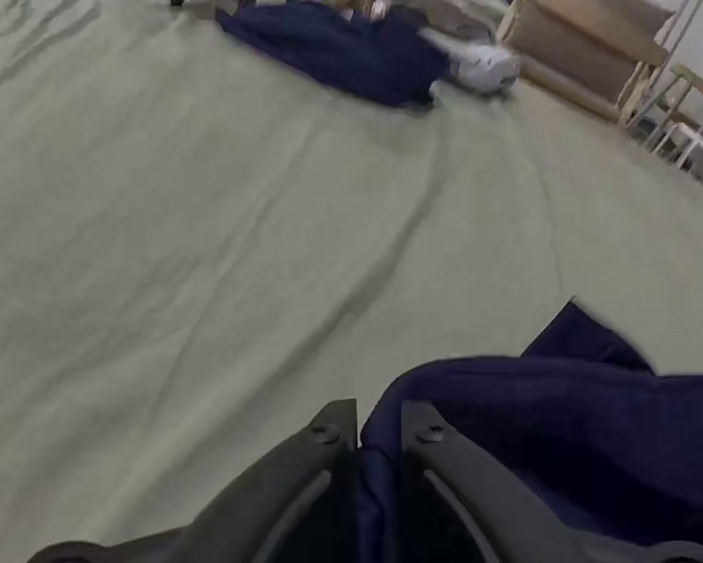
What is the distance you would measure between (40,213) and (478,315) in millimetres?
328

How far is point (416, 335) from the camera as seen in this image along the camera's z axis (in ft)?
0.878

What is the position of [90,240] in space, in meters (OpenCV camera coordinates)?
(-0.175, -0.023, 0.245)

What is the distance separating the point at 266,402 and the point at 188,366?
46 mm

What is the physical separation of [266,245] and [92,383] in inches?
5.73

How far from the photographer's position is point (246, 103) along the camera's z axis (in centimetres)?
39.9

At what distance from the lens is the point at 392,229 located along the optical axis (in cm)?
32.8

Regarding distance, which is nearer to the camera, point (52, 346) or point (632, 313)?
point (52, 346)

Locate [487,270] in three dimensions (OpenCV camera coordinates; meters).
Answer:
(0.112, -0.008, 0.329)

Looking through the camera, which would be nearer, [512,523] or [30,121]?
[512,523]

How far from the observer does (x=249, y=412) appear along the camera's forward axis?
8.23 inches

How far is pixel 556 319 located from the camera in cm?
30.5

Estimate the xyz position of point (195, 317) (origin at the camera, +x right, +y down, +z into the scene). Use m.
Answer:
(-0.091, 0.022, 0.234)

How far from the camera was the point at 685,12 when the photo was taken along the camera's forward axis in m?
2.106

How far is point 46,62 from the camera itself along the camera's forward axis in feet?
1.205

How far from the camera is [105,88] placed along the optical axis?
0.359m

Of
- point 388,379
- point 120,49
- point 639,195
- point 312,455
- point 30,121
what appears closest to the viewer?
point 312,455

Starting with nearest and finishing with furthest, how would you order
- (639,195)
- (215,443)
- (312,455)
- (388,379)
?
(312,455) → (215,443) → (388,379) → (639,195)

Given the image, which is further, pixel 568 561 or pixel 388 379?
pixel 388 379

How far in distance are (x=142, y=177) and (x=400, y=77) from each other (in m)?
0.331

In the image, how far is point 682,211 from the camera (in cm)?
60.5

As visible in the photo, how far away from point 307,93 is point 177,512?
0.428 meters

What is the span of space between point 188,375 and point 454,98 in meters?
0.545
